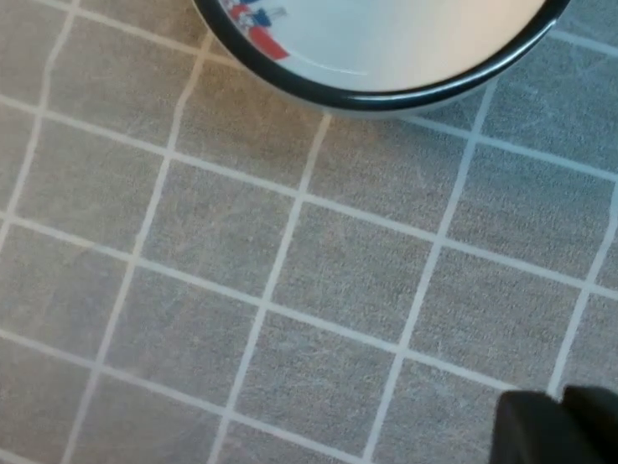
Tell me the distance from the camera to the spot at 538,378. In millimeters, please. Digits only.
250

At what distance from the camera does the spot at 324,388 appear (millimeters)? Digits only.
253

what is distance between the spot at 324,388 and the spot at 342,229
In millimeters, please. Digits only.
54

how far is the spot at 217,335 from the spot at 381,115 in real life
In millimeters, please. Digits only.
95

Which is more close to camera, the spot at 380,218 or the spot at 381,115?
spot at 381,115

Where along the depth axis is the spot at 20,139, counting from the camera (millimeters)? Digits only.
266

